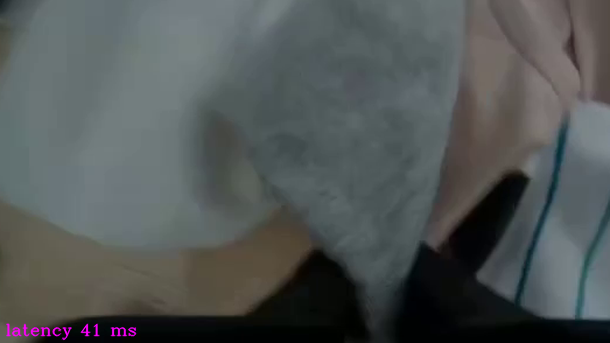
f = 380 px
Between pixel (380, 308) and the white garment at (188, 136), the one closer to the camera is pixel (380, 308).
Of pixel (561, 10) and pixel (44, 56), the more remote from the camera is pixel (561, 10).
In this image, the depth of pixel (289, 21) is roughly 0.11 m.
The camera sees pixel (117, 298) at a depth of 0.16 m.
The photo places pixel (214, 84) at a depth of 0.11 m.
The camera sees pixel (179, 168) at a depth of 0.12 m.
